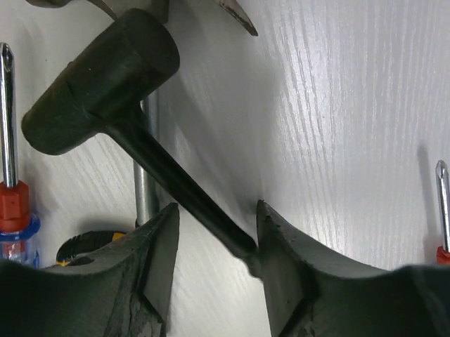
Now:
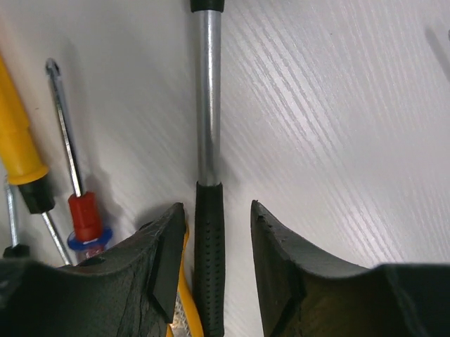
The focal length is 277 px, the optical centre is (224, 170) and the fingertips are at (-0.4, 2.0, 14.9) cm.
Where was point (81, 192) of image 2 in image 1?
[13, 182]
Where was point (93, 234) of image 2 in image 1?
[16, 227]
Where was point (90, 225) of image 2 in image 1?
[14, 217]
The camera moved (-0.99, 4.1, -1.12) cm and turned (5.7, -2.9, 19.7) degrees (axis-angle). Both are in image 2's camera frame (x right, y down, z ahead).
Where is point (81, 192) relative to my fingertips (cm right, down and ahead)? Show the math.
Match in image 1: (13, 182)
Lens distortion: small
Corrected for the turn = (13, 182) rotated by (-5.7, 2.9, -19.7) degrees = (50, 276)
Disparity in y = 276 − 192 = 84 px
Pixels from centre = 276 − 170 = 106 px
Depth = (focal length × move down − pixels from centre × move ahead) / disparity = (277 × 4.1 − 106 × (-1.12)) / 84 = (1135.7 − (-118.72)) / 84 = 1254.42 / 84 = 14.9 cm
Right of the camera ≈ -7.8 cm
Down from the camera ≈ 1.2 cm
From the fingertips = (right, down, depth) − fingertips = (-7.8, 1.2, 14.9) − (-0.4, 2.0, 14.9) = (-7.4, -0.8, 0.0) cm
Between the fingers? no
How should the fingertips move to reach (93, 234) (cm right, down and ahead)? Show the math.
Match in image 1: (16, 227)
Lens distortion: small
Corrected for the turn = (16, 227) rotated by (-5.7, 2.9, -19.7) degrees = (65, 319)
Disparity in y = 319 − 234 = 85 px
Pixels from centre = 319 − 170 = 149 px
Depth = (focal length × move down − pixels from centre × move ahead) / disparity = (277 × 4.1 − 149 × (-1.12)) / 85 = (1135.7 − (-166.88)) / 85 = 1302.58 / 85 = 15.3 cm
Right of the camera = (x − centre x) × depth / focal length = (93 − 224) × 15.3 / 277 = -7.2 cm
Down from the camera = (y − centre y) × depth / focal length = (234 − 170) × 15.3 / 277 = 3.5 cm
From the fingertips = (right, down, depth) − fingertips = (-7.2, 3.5, 15.3) − (-0.4, 2.0, 14.9) = (-6.8, 1.5, 0.4) cm
Between the fingers? no
